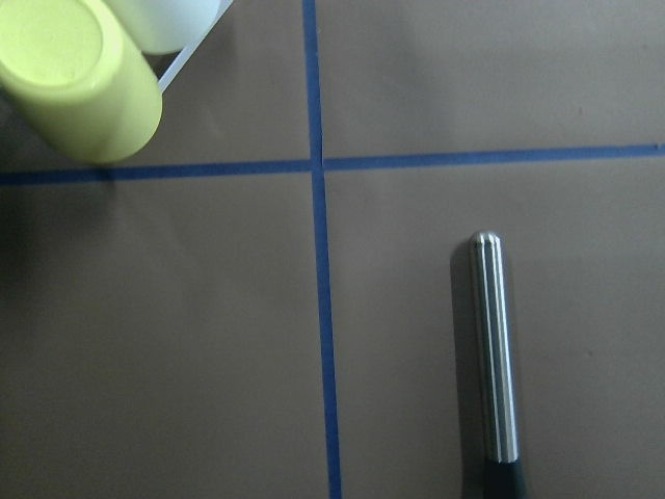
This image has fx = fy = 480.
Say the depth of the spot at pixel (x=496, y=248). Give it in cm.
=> Looks like 36.4 cm.
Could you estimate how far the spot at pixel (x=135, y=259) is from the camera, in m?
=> I'd estimate 0.364 m.
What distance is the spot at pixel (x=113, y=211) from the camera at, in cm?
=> About 36.2 cm.
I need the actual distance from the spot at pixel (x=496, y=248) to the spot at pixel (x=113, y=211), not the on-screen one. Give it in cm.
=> Around 28.8 cm.
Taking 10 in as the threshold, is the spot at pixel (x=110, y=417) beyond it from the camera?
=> yes
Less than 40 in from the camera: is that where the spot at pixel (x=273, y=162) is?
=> yes
